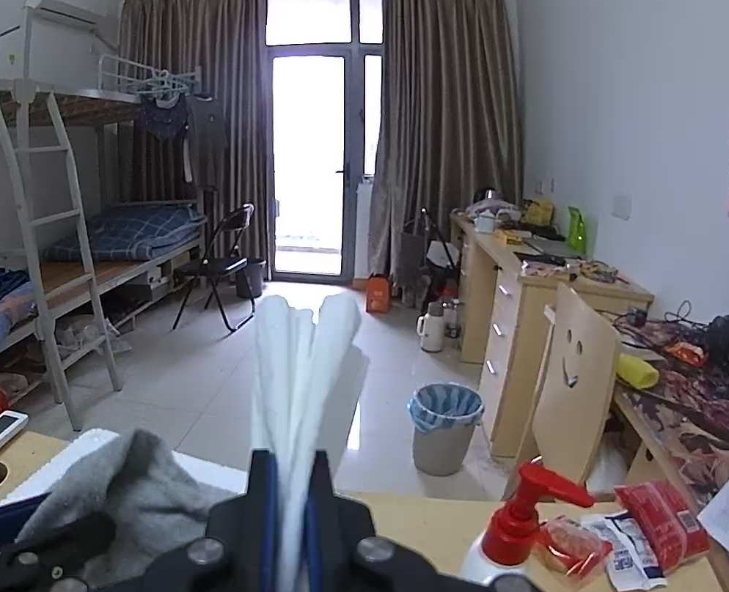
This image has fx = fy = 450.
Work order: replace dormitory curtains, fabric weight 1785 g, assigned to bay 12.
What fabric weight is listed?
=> The listed fabric weight is 1785 g.
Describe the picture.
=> A gripper holds a folded white item above a table in a dorm-like room with a bunk bed, wooden desks, chairs and long curtains.
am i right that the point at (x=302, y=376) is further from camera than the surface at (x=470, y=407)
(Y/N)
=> N
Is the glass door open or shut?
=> Shut
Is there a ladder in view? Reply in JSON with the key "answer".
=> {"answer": "yes"}
